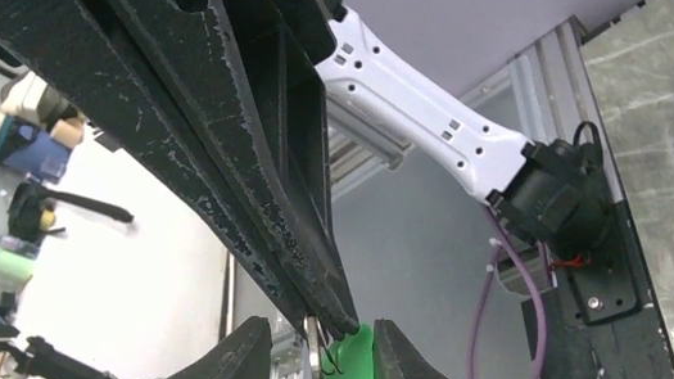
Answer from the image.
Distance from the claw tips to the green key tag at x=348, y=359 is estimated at 21 millimeters.
